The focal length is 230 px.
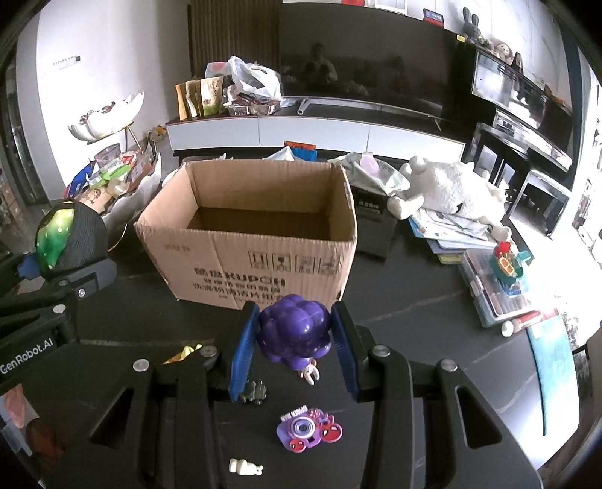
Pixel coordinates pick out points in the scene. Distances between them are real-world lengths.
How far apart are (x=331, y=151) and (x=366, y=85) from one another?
0.549m

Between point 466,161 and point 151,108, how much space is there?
333.8 centimetres

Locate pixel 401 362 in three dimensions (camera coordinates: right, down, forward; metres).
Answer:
(0.037, 0.041, 0.068)

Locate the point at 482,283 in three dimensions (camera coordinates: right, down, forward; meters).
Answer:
(0.310, 0.063, 0.287)

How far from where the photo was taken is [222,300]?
0.289 m

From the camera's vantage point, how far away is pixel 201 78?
1293mm

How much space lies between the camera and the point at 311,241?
0.191 meters

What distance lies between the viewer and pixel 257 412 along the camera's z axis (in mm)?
211

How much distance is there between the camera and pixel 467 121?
103.0 centimetres

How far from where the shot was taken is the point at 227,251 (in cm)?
21.0

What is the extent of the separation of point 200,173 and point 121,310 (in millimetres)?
259

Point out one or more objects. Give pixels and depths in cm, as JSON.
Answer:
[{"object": "dark toy car", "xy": [254, 393], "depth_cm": 20.9}, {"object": "purple grape-shaped toy", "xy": [294, 331], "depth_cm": 9.6}, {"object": "box", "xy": [263, 271], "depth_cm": 22.5}, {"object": "plush sheep", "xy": [451, 192], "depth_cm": 37.3}]

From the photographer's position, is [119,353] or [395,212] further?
[395,212]

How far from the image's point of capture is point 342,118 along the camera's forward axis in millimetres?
1149

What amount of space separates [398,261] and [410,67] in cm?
146.2

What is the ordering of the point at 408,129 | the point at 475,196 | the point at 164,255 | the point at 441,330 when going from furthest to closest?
the point at 408,129, the point at 475,196, the point at 441,330, the point at 164,255

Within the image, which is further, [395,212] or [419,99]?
[419,99]

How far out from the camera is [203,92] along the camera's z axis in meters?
1.140
